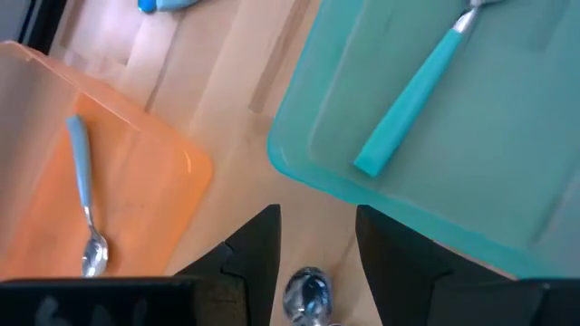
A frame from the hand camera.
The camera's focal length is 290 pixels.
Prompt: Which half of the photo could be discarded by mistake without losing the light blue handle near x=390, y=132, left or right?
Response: Left

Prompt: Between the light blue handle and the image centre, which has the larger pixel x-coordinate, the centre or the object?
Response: The object

